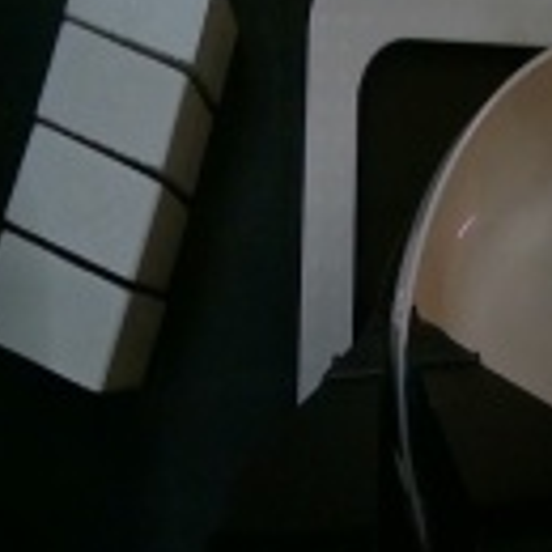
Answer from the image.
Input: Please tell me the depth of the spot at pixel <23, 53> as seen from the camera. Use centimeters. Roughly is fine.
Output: approx. 22 centimeters
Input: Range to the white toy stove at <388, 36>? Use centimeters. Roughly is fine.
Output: approx. 18 centimeters
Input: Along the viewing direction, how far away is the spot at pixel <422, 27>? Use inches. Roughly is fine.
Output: approx. 7 inches
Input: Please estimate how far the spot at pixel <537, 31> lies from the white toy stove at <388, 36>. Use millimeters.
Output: approx. 41 millimeters
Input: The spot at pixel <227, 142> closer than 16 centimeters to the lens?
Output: no
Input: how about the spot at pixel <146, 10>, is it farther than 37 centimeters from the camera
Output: no
